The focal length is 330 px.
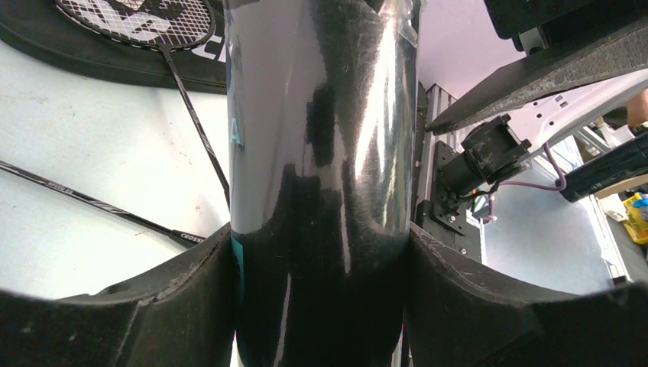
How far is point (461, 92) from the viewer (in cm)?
79.3

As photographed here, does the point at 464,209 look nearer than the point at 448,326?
No

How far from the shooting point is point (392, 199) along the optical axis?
9.8 centimetres

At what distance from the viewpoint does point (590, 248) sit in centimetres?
74.1

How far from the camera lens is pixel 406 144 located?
0.328 ft

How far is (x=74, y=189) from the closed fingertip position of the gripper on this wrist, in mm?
274

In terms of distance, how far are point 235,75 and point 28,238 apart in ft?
0.936

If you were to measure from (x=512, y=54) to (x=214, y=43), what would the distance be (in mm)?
610

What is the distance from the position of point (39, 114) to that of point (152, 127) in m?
0.099

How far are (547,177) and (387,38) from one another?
0.927m

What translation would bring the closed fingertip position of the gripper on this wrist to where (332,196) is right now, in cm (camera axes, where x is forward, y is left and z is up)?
(-6.0, -0.3, 1.4)

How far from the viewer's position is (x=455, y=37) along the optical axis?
2.314 feet

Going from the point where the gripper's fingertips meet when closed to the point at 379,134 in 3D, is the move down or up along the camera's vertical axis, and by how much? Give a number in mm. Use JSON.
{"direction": "up", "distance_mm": 32}

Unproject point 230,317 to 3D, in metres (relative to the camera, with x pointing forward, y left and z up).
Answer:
(0.113, 0.033, -0.046)

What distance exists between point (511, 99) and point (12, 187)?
37.2 centimetres

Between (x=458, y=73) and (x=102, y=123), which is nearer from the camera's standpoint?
(x=102, y=123)

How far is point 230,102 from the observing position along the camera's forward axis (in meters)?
0.098

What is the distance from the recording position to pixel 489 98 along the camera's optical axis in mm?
120

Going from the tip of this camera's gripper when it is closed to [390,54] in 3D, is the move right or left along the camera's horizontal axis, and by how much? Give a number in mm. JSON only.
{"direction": "right", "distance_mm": 19}

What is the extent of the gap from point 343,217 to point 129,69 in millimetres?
390

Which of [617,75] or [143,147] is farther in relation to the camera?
[143,147]

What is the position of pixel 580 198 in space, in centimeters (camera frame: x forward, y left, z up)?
(79.1, -62.0, -3.3)

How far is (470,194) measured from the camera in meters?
0.559

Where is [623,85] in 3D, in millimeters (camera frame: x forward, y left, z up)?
(390, -356, 119)

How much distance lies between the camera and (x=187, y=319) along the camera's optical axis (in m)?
0.079

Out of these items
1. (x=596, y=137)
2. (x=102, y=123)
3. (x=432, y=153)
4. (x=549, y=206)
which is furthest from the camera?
(x=596, y=137)

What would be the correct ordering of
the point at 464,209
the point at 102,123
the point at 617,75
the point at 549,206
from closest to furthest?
1. the point at 617,75
2. the point at 102,123
3. the point at 464,209
4. the point at 549,206
